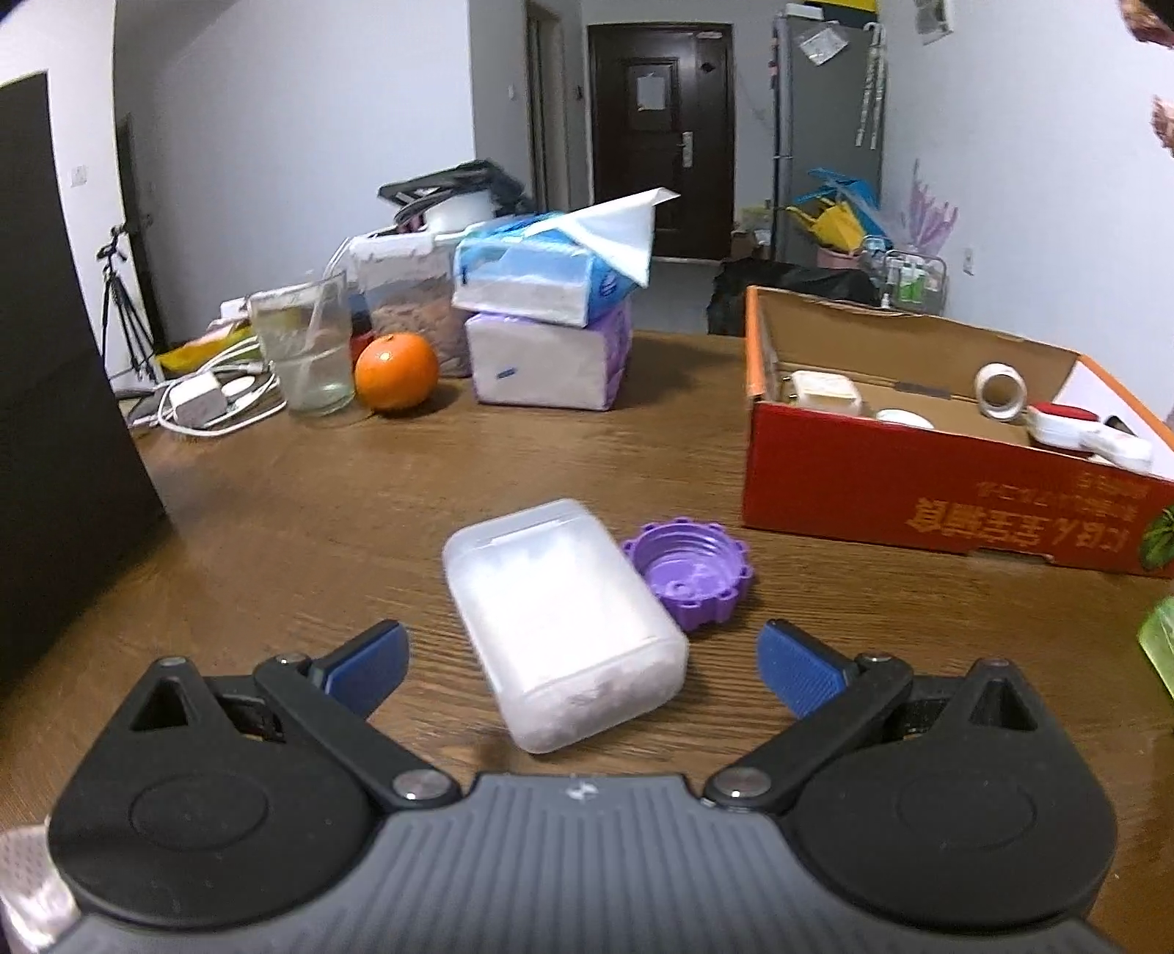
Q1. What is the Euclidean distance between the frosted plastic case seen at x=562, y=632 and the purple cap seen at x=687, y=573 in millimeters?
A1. 71 mm

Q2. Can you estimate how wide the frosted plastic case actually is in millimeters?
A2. 63 mm

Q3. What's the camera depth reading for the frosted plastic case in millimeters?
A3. 174 mm

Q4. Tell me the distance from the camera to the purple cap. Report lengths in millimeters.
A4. 223 mm

